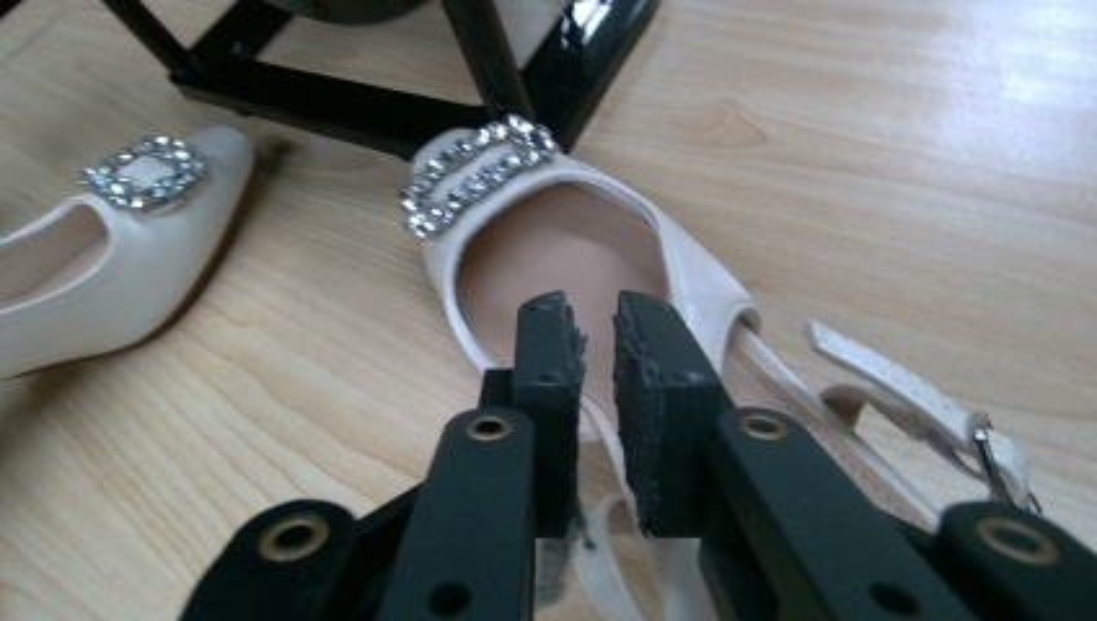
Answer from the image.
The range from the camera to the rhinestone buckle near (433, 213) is 18.2 cm.
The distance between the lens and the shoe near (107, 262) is 22.1 cm.
